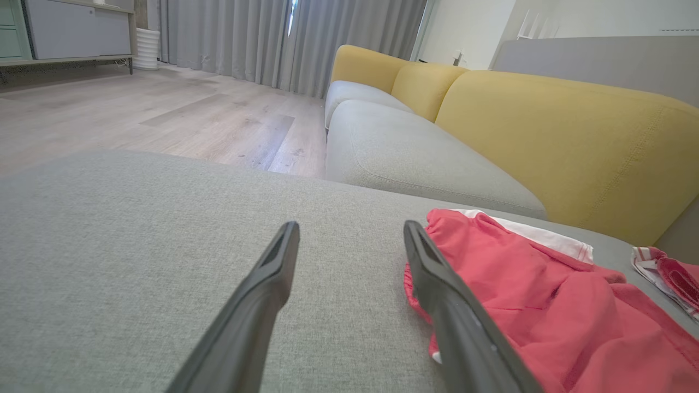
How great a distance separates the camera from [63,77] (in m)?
1.74

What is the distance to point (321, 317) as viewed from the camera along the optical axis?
0.19m

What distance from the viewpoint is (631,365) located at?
0.18 m

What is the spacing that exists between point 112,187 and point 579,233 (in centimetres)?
72.1

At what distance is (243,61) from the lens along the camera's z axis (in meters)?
3.22

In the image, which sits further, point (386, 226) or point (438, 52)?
point (438, 52)

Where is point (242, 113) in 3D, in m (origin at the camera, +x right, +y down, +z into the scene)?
(-0.804, -0.712, 1.982)

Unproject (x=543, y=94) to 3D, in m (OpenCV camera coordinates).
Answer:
(0.649, -0.383, 0.871)

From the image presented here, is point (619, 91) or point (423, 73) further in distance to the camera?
point (423, 73)

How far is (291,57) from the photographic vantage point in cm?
323.1

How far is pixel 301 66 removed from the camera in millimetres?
3290

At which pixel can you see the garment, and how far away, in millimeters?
(546, 305), 221 millimeters

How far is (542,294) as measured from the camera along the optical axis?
8.72 inches

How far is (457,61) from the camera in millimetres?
2101

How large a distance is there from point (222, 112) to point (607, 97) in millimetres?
2033

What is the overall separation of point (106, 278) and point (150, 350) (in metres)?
0.07

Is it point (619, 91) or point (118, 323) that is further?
point (619, 91)

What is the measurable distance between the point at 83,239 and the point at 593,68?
1.55 metres
